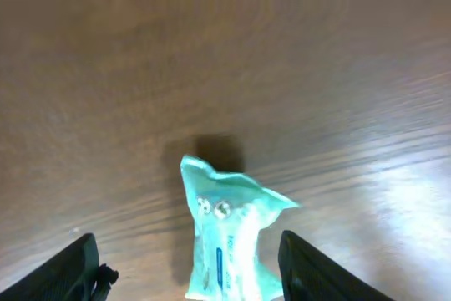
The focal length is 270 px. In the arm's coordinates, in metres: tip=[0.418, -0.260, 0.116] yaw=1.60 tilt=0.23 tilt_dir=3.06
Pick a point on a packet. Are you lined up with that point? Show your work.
Packet: pixel (233, 237)
Going straight down, the gripper lands at: (185, 165)
Offset right in the image ≈ 0.032 m
Offset up in the image ≈ -0.043 m
Image right, in the arm's axes = (cos(yaw), sin(yaw)) = (cos(1.60), sin(1.60)) = (-0.029, 1.000)
Image up, in the arm's axes = (-sin(yaw), cos(yaw)) = (-1.000, -0.029)
Move = offset right · image right + offset up · image up = 0.032 · (-0.029, 1.000) + (-0.043) · (-1.000, -0.029) = (0.042, 0.033) m
Goal = tip + move = (0.418, -0.260) + (0.042, 0.033) = (0.460, -0.227) m
Distance to move = √(0.042² + 0.033²) = 0.053 m
Lined up (within 0.02 m)? 0.053 ≥ 0.02, so no
